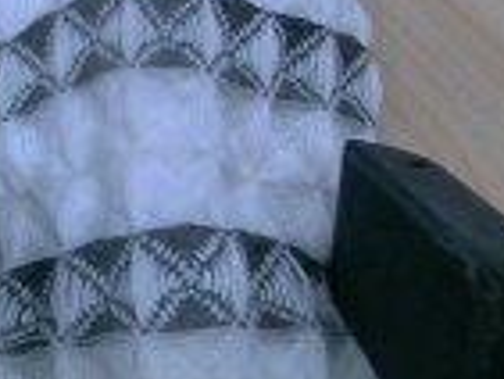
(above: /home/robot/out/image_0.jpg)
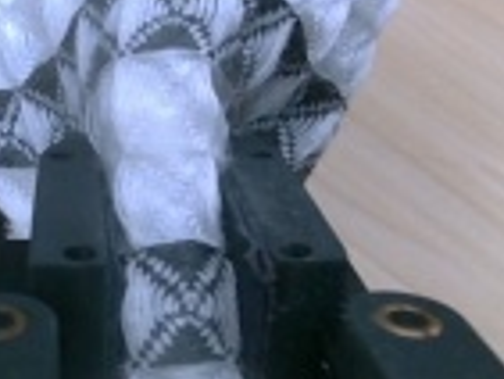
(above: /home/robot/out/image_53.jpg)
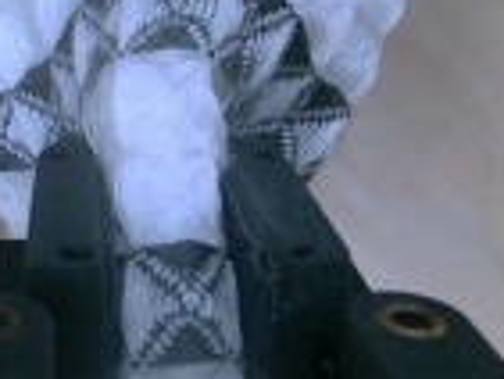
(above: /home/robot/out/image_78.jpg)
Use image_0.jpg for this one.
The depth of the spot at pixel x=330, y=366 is 9 centimeters.
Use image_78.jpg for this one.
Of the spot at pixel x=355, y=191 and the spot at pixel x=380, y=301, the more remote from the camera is the spot at pixel x=355, y=191.
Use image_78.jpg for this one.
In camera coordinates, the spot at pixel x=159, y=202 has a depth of 8 centimeters.
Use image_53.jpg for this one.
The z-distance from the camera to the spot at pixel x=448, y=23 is 38 centimeters.
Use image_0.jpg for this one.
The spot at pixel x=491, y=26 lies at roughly 15 centimeters from the camera.
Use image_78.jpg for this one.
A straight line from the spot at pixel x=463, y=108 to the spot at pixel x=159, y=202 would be 10 centimeters long.
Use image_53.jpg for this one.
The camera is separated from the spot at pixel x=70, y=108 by 10 centimeters.
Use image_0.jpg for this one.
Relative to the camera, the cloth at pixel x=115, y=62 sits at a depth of 10 centimeters.
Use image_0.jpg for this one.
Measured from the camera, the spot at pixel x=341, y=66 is 12 centimeters away.
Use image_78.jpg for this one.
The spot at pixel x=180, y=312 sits 8 centimeters from the camera.
